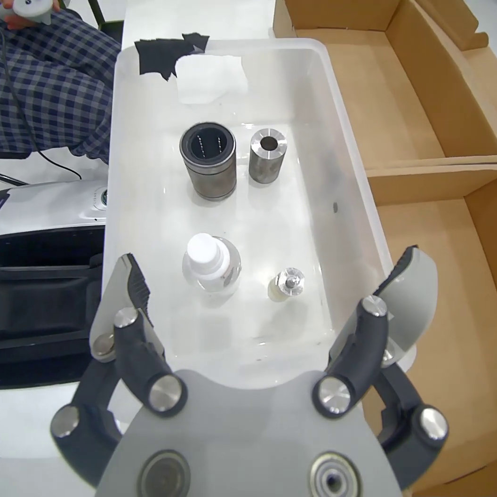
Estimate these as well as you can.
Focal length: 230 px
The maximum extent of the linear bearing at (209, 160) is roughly 8 centimeters.
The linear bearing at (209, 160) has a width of 5 centimeters.
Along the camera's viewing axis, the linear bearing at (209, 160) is 20 centimeters out.
